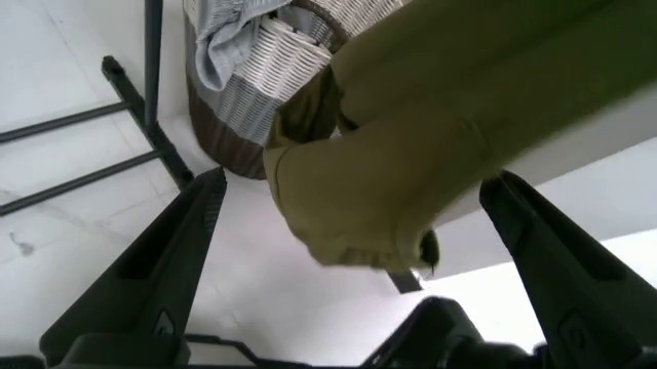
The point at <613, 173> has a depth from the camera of 47.6 centimetres.
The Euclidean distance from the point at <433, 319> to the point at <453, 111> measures 26.7 centimetres.
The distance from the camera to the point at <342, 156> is 24.6 centimetres.
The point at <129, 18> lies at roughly 89.9 centimetres from the camera.
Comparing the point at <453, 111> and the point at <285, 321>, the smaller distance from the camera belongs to the point at <453, 111>.
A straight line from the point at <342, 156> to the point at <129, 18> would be 96.3 centimetres long.
